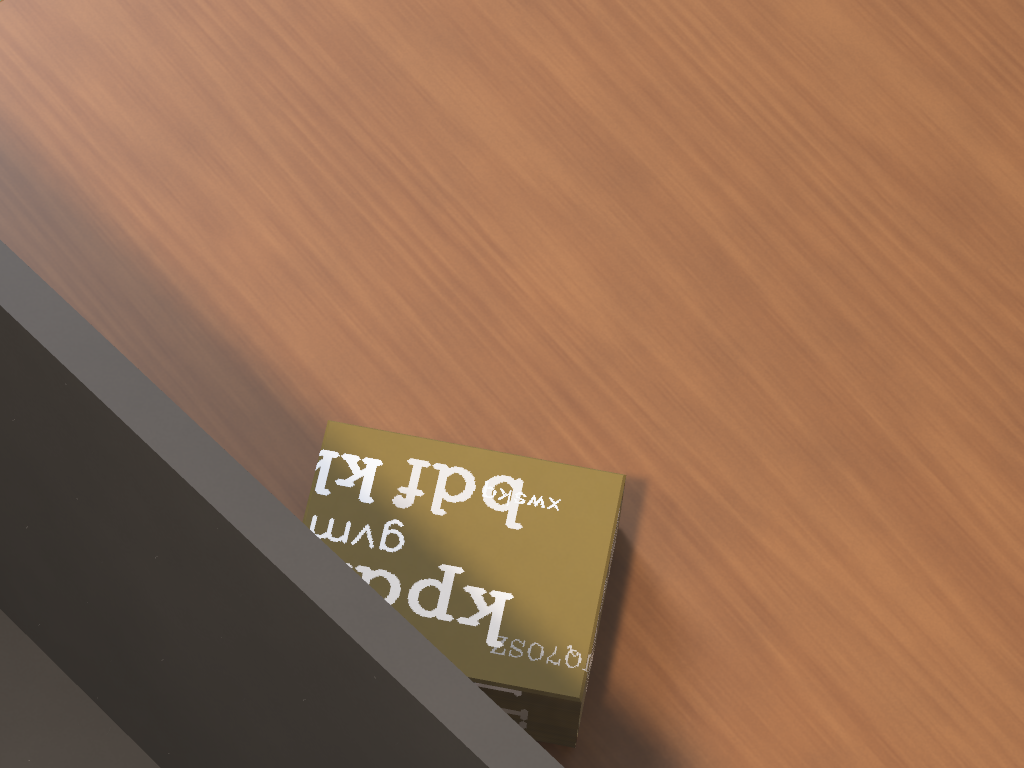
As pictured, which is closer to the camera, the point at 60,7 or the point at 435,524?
the point at 435,524

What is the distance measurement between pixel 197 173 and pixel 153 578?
222 mm

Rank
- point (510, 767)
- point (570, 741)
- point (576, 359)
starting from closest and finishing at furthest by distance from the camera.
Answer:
1. point (510, 767)
2. point (570, 741)
3. point (576, 359)

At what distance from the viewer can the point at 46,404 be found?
2.829 ft

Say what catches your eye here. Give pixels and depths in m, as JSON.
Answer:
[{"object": "box", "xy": [479, 558], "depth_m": 0.979}]

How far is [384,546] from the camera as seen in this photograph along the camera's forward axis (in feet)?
3.213

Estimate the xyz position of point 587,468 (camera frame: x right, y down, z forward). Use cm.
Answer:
(2.0, 2.3, 99.6)

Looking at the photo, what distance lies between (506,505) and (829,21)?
21.4 cm

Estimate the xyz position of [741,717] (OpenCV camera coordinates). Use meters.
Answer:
(0.061, 0.089, 0.989)

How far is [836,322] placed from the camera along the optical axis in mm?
1058

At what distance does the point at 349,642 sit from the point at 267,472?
22.1 centimetres

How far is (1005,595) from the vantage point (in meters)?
1.013

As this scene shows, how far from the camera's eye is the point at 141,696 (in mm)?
944

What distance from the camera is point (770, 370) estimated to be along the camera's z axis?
104.8 centimetres

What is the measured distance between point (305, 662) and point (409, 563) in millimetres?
144

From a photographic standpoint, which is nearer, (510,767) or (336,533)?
(510,767)

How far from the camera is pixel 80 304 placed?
3.440 feet

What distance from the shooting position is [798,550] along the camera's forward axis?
1.017m
